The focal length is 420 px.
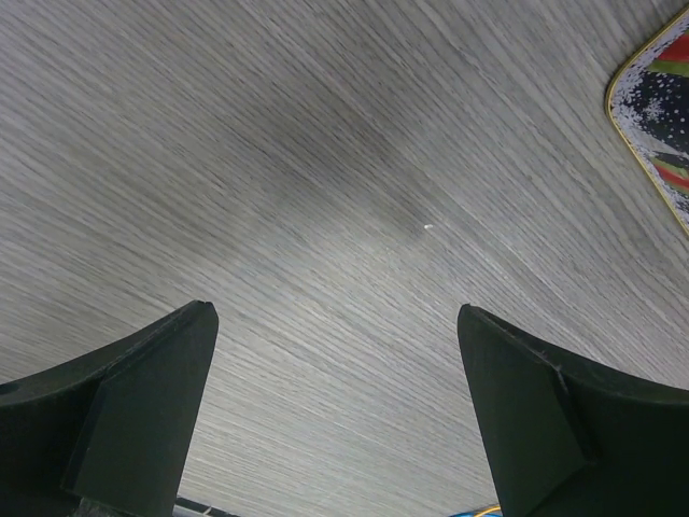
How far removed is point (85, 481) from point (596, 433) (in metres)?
0.088

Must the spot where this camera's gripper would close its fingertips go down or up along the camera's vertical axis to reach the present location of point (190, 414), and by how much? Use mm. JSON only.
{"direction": "down", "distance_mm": 27}

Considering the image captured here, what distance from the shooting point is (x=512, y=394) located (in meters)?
0.102

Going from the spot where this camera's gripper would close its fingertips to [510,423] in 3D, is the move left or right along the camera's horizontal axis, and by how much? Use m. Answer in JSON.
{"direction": "right", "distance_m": 0.044}

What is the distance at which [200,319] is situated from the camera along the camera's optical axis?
132 millimetres

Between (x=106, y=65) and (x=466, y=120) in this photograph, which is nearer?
(x=106, y=65)

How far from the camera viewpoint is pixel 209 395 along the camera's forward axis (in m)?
0.207

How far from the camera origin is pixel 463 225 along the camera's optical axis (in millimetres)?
173

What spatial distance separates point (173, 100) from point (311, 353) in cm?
12.2

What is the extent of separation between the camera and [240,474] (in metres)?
0.243

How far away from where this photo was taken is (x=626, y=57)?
145 millimetres

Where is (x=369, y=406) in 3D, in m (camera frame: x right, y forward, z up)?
(0.013, 0.225, -0.078)

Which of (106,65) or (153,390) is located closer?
(153,390)

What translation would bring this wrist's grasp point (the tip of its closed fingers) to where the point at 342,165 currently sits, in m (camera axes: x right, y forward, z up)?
(0.002, 0.005, 0.053)

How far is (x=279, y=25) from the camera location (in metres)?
0.129

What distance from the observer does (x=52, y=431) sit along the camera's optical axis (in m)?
0.065

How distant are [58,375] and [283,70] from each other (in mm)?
106

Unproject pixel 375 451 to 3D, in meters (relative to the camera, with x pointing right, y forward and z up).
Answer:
(0.017, 0.246, -0.111)

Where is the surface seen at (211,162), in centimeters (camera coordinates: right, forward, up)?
(-4.7, 14.8, 3.5)

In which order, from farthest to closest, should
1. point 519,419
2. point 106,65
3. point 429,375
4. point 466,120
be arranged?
1. point 429,375
2. point 466,120
3. point 106,65
4. point 519,419

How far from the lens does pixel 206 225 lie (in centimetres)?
16.1

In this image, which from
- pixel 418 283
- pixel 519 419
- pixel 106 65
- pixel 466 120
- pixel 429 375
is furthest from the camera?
pixel 429 375

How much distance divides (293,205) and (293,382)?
9.5 centimetres

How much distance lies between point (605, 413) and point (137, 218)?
15.4cm

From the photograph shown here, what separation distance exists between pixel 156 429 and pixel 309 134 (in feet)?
0.334

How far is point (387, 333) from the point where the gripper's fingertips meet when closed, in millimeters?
57

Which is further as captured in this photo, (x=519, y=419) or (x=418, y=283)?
(x=418, y=283)
